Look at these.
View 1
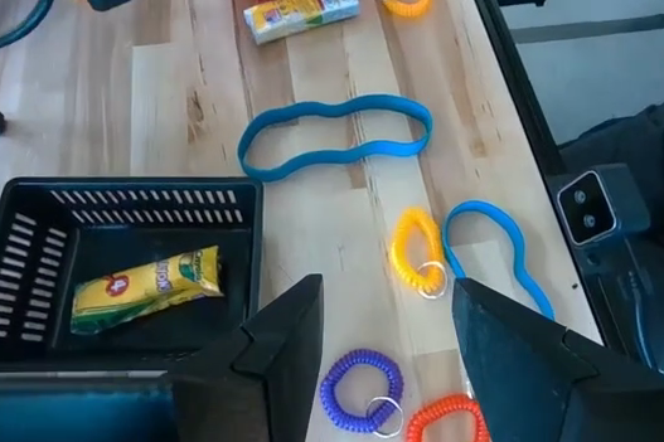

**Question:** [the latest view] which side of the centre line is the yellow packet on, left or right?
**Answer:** left

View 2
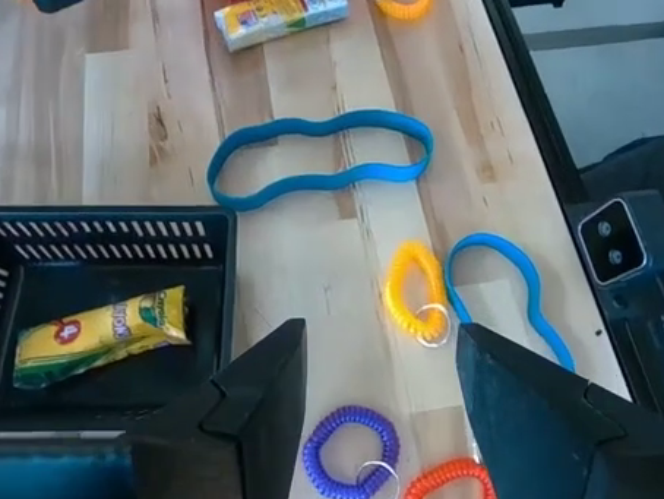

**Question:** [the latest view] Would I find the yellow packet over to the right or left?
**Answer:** left

